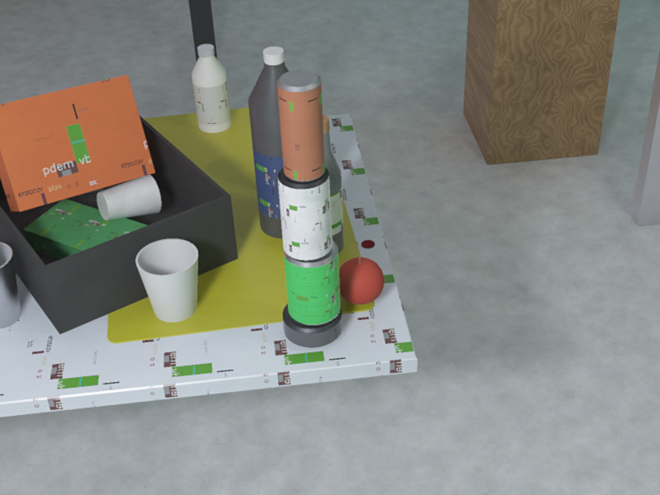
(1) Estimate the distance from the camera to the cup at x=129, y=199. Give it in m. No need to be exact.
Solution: Close to 1.6 m.
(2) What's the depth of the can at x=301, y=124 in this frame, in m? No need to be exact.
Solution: It's 1.2 m away.
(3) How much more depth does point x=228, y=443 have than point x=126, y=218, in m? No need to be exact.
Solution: It's 0.5 m farther away.
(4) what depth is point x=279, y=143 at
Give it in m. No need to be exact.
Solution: I'd estimate 1.5 m.
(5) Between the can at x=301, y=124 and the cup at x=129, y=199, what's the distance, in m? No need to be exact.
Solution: Somewhere around 0.5 m.
